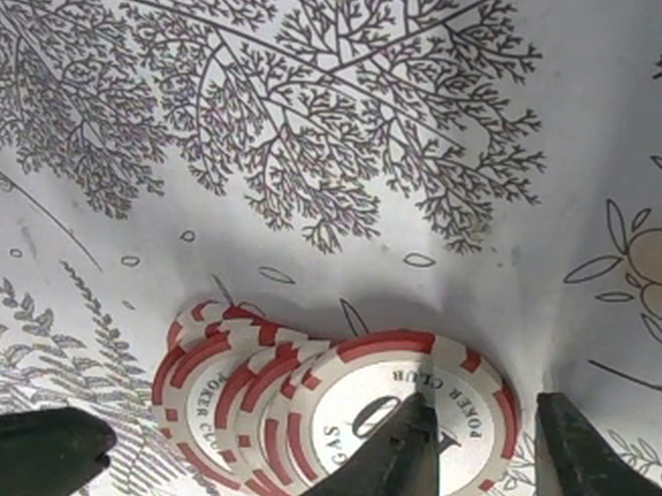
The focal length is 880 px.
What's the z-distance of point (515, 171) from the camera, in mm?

121 mm.

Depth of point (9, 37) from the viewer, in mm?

166 mm.

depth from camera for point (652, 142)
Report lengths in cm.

10.7 cm.

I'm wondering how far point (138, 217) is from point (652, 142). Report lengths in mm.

104 mm.

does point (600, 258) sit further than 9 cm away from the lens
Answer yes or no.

Yes.

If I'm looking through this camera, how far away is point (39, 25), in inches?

6.3 in.

